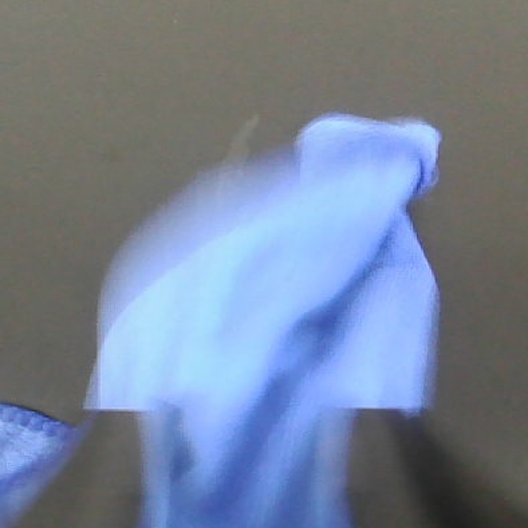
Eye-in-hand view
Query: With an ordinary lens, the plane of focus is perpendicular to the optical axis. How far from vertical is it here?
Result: ~65 deg
